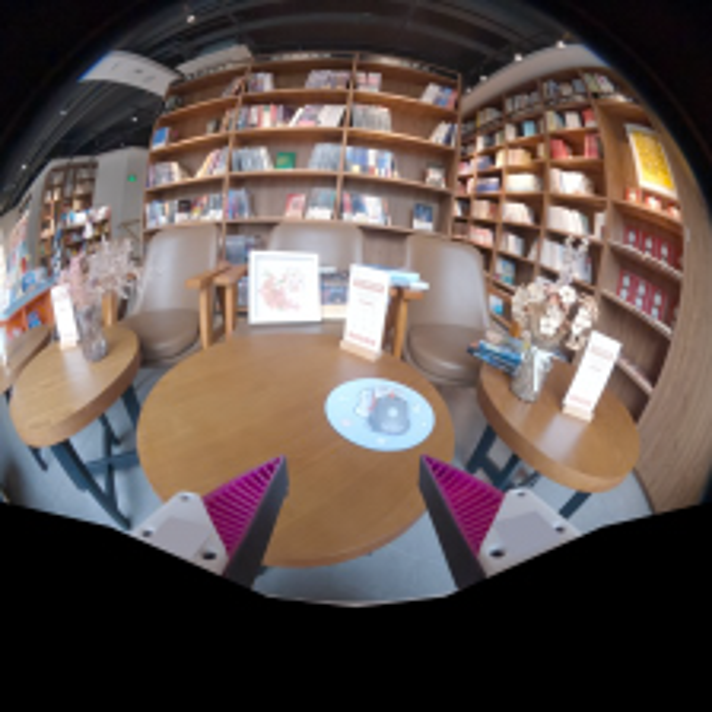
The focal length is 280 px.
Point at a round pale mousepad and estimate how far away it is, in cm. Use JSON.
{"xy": [373, 414], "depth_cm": 46.4}
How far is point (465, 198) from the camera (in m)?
3.68
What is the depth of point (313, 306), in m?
1.09
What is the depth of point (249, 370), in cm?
57.5
